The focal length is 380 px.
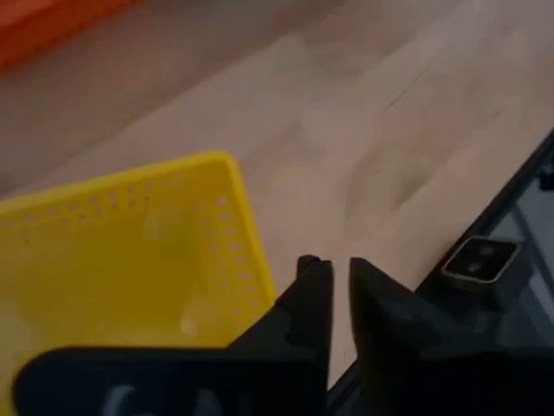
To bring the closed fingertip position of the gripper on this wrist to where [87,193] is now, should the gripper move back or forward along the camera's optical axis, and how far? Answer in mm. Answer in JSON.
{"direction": "forward", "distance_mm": 50}

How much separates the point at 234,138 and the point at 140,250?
0.266ft

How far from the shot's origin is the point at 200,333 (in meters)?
0.210

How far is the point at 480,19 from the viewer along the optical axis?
0.316m

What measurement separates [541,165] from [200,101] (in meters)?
0.333

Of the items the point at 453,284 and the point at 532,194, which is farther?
the point at 532,194

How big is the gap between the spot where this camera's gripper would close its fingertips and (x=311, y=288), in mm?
30

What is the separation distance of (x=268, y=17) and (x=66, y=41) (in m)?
0.112

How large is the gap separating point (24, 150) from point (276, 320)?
16.9cm

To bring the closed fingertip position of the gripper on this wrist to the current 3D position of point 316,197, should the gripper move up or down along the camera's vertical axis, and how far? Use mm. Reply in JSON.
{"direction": "up", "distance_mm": 28}

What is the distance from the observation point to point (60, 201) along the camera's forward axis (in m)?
0.160

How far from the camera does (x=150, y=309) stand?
0.660 ft

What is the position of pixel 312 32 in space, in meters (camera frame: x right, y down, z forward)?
(0.024, -0.115, 0.246)

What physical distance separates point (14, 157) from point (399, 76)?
0.245 meters

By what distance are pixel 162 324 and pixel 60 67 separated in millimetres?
137

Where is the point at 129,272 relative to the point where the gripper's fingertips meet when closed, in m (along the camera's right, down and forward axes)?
(-0.095, 0.012, 0.090)

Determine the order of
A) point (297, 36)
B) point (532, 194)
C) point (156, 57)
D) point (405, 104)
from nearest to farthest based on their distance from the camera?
1. point (156, 57)
2. point (297, 36)
3. point (405, 104)
4. point (532, 194)

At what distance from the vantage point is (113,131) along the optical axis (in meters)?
0.197

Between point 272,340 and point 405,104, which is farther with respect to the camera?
point 405,104

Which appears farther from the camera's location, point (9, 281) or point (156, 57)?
point (156, 57)

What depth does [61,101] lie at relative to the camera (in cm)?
18.9

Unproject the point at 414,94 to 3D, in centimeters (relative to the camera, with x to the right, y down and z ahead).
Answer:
(10.7, -8.8, 28.2)

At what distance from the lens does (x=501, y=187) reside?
32.3 centimetres

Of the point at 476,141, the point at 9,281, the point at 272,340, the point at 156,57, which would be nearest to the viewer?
the point at 272,340

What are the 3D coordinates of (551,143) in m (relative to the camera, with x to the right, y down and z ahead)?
(0.281, -0.066, 0.356)

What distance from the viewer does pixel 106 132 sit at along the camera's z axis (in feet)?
0.644

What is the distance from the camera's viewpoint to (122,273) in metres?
0.196
